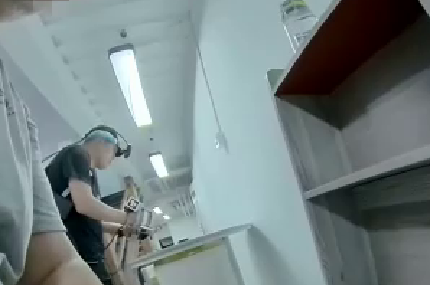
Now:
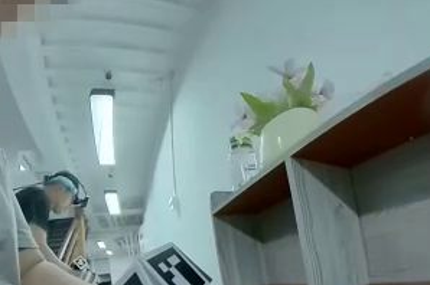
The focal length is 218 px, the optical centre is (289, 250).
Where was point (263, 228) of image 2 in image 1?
[341, 107]
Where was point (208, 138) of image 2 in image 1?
[247, 47]
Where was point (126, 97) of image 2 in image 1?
[147, 51]
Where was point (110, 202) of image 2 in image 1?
[156, 165]
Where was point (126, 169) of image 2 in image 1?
[165, 127]
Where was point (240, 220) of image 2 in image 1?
[309, 103]
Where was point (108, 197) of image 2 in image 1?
[154, 160]
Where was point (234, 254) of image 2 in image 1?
[308, 139]
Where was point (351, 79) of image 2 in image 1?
out of view
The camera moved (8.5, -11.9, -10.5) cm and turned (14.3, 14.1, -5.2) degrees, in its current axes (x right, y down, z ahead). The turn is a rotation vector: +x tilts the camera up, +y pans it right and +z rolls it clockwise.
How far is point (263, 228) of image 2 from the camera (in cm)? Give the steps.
In image 1: (341, 107)
Lens distortion: too large to triangulate
Estimated depth ≈ 58.0 cm
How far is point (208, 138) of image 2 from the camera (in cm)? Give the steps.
In image 1: (247, 47)
Lens distortion: too large to triangulate
Estimated depth ≈ 86.4 cm
